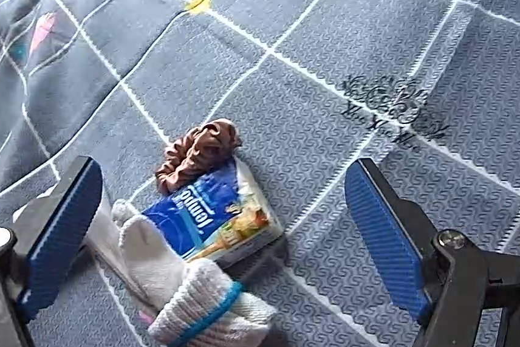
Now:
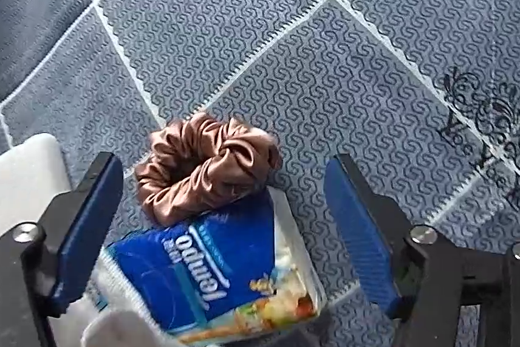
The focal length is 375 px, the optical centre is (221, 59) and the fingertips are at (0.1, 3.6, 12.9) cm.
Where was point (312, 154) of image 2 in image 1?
[264, 142]
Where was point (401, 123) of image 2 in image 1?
[317, 114]
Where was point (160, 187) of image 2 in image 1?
[170, 173]
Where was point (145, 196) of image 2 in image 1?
[161, 180]
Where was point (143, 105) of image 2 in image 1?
[158, 137]
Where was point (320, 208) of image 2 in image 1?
[272, 173]
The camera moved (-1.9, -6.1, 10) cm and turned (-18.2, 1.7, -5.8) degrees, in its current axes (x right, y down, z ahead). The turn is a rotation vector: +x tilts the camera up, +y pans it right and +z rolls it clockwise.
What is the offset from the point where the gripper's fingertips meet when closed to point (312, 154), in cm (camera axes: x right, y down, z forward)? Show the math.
In image 1: (264, 142)
Lens distortion: small
Corrected for the turn = (264, 142) rotated by (18.2, -1.7, 5.8) degrees = (250, 25)
Shift in y = 25 - 154 = -129 px
Pixels from centre = 25 - 59 = -34 px
Depth = (focal length × move down - pixels from centre × move ahead) / shift = (375 × (-6.1) - (-34) × 10) / (-129) = (-2287.5 - (-340)) / (-129) = -1947.5 / (-129) = 15.1 cm
Right of the camera ≈ 3.8 cm
Down from the camera ≈ 4.0 cm
Offset = (right, down, depth) - fingertips = (3.8, 4.0, 15.1) - (0.1, 3.6, 12.9) = (3.7, 0.4, 2.2) cm
Between the fingers? no
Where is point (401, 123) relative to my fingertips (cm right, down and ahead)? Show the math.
In image 1: (317, 114)
Lens distortion: significant, but it mostly cancels in the depth
Corrected for the turn = (317, 114) rotated by (18.2, -1.7, 5.8) degrees = (305, 3)
Shift in y = 3 - 123 = -120 px
Pixels from centre = 3 - 59 = -56 px
Depth = (focal length × move down - pixels from centre × move ahead) / shift = (375 × (-6.1) - (-56) × 10) / (-120) = (-2287.5 - (-560)) / (-120) = -1727.5 / (-120) = 14.4 cm
Right of the camera ≈ 7.6 cm
Down from the camera ≈ 2.7 cm
Offset = (right, down, depth) - fingertips = (7.6, 2.7, 14.4) - (0.1, 3.6, 12.9) = (7.5, -0.9, 1.5) cm
Between the fingers? no
